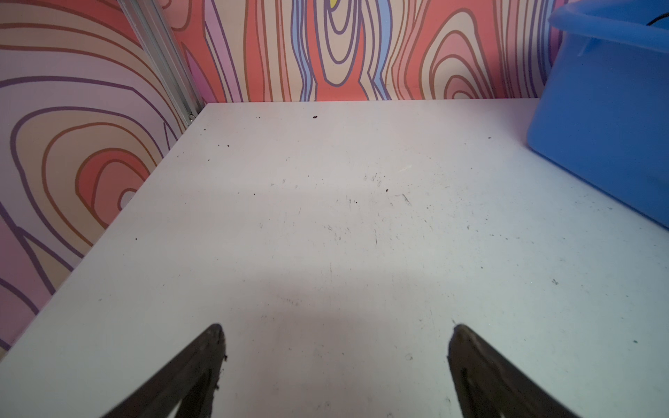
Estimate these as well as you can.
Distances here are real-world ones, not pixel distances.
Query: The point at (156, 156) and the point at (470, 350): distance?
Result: From the point at (156, 156) to the point at (470, 350) it is 45.3 centimeters.
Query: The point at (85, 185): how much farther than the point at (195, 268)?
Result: The point at (85, 185) is farther from the camera than the point at (195, 268) by 6.0 centimeters.
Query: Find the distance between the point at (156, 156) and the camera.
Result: The distance between the camera and the point at (156, 156) comes out to 36.8 centimeters.
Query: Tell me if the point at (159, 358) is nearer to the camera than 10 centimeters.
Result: no
